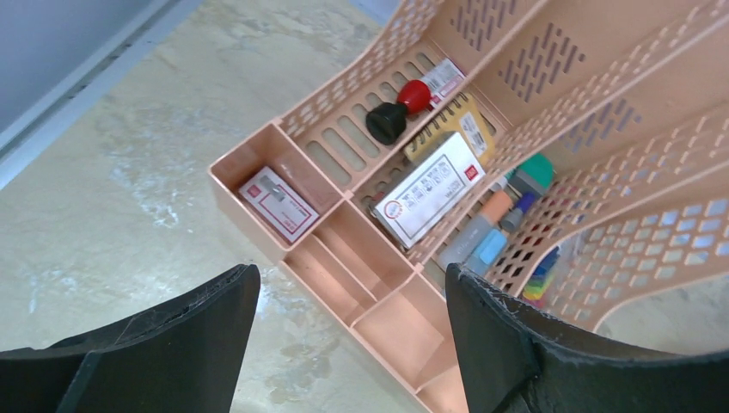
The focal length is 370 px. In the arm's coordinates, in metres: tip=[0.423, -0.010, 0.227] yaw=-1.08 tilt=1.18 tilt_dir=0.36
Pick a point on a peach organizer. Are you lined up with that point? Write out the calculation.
Peach organizer: at (585, 72)
Spot straight below the gripper: (288, 307)
Offset right in the image ≈ 0.249 m
Offset up in the image ≈ 0.215 m
Image right, in the arm's axes = (cos(yaw), sin(yaw)) = (cos(-1.08), sin(-1.08)) = (0.471, -0.882)
Image up, in the arm's axes = (-sin(yaw), cos(yaw)) = (0.882, 0.471)
Move = offset right × image right + offset up × image up = 0.249 × (0.471, -0.882) + 0.215 × (0.882, 0.471) = (0.307, -0.118) m
New position = tip + move = (0.423, -0.010) + (0.307, -0.118) = (0.730, -0.128) m
Length of the move = √(0.307² + (-0.118)²) = 0.329 m
Lined up (within 0.02 m)? 0.329 ≥ 0.02, so no
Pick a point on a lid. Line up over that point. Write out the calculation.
Lid: at (499, 202)
Spot straight below the gripper: (288, 307)
Offset right in the image ≈ 0.222 m
Offset up in the image ≈ 0.117 m
Image right, in the arm's axes = (cos(yaw), sin(yaw)) = (cos(-1.08), sin(-1.08)) = (0.471, -0.882)
Image up, in the arm's axes = (-sin(yaw), cos(yaw)) = (0.882, 0.471)
Move = offset right × image right + offset up × image up = 0.222 × (0.471, -0.882) + 0.117 × (0.882, 0.471) = (0.208, -0.141) m
New position = tip + move = (0.423, -0.010) + (0.208, -0.141) = (0.631, -0.151) m
Length of the move = √(0.208² + (-0.141)²) = 0.251 m
Lined up before the move (within 0.02 m)? 0.251 ≥ 0.02, so no
